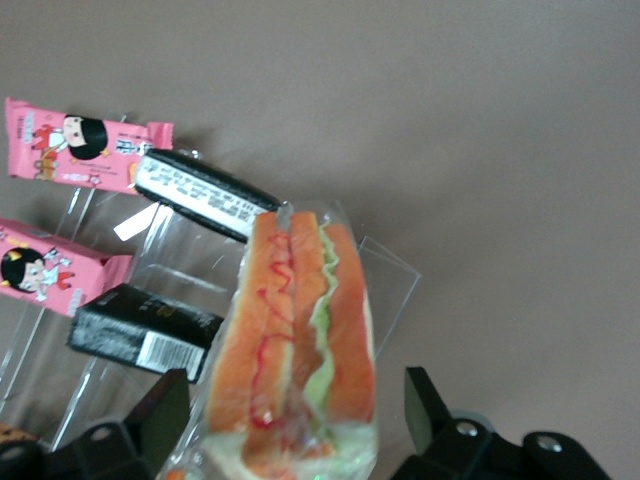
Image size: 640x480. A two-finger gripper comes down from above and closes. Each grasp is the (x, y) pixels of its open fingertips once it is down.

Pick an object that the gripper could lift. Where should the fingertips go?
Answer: [[47, 417], [74, 443]]

